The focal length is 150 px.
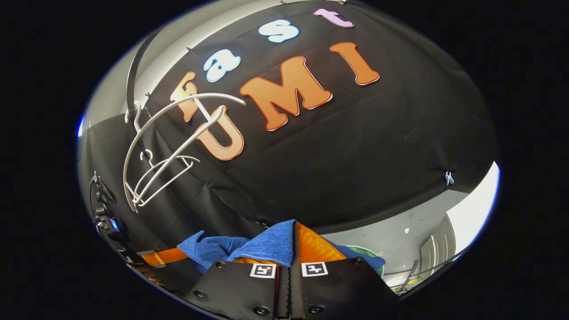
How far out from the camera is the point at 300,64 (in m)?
0.55

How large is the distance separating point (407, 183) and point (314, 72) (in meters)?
1.10

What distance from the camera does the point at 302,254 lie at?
0.09 metres

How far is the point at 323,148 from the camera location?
749 mm

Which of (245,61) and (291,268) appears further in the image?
(245,61)

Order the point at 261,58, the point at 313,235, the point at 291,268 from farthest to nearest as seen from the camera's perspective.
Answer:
1. the point at 261,58
2. the point at 313,235
3. the point at 291,268

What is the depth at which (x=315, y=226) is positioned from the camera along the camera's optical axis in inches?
43.79

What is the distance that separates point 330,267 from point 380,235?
1414mm

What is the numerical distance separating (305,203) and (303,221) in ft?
0.80

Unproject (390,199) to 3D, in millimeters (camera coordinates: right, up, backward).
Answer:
(858, -332, -904)

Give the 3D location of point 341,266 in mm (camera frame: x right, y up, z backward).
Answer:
(34, -71, -60)

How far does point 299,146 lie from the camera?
2.465 ft

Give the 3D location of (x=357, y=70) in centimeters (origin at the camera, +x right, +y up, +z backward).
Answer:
(37.2, 54.4, -52.3)

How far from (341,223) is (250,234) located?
0.80 m

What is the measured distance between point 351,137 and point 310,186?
1.371 ft

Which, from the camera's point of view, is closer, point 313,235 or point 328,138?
point 313,235

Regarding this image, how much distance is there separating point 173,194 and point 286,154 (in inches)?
36.39

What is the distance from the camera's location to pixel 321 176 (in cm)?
83.5

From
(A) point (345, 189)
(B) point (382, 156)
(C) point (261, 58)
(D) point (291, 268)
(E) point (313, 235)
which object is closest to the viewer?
(D) point (291, 268)

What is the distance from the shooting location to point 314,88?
601mm

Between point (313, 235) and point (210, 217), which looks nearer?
point (313, 235)

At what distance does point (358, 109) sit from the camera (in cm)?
62.8

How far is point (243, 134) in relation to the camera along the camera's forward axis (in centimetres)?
73.2
